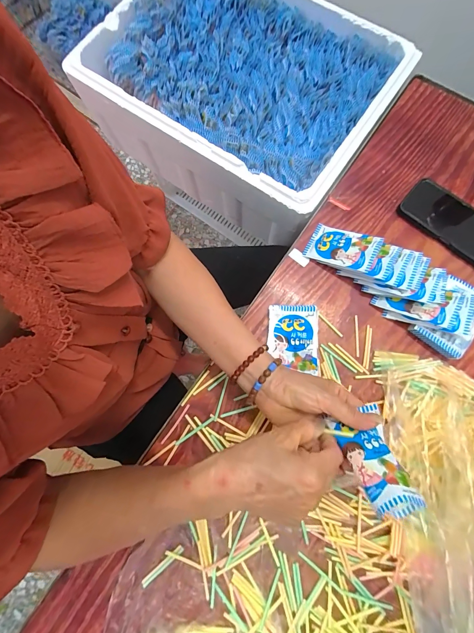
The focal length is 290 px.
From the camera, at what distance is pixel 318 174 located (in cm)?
47.0

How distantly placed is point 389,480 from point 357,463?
0.029m

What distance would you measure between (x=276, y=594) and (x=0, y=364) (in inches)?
16.69

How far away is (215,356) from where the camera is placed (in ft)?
1.161

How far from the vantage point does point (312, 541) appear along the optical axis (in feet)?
1.322

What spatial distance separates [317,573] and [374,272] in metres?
0.395

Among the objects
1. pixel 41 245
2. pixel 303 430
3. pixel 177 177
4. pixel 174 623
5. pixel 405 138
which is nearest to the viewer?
pixel 41 245

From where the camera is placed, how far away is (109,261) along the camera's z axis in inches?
8.86

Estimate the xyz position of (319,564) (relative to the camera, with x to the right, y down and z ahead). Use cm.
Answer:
(10.5, 30.9, 40.0)

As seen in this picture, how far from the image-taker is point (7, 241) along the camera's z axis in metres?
0.176

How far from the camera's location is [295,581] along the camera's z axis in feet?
1.300

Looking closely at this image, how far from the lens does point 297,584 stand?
39.6 cm

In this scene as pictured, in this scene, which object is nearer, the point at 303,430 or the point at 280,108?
the point at 303,430

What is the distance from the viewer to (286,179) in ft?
1.560

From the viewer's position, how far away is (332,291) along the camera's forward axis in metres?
0.452

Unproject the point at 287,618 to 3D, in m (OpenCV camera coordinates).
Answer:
(0.060, 0.360, 0.390)

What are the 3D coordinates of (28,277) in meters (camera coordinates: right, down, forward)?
(-0.146, -0.028, 0.196)

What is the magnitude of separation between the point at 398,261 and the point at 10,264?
0.447 meters

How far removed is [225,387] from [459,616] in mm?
325

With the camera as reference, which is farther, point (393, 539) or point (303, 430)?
point (393, 539)

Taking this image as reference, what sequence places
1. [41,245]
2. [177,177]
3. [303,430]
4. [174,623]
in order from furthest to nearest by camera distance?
[177,177] → [174,623] → [303,430] → [41,245]

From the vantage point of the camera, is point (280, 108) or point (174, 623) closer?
point (174, 623)

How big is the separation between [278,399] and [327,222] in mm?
303
